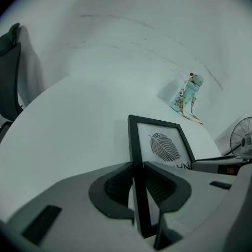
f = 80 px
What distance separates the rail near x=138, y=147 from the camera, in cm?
Around 12.8 cm.
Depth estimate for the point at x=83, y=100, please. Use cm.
The depth is 23.9 cm.
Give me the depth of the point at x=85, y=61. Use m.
I'd estimate 0.304 m.
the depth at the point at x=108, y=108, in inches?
Somewhere near 9.4 in.
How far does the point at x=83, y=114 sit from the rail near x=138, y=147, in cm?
Best guess: 17.3 cm.
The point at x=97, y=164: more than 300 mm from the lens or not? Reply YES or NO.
NO
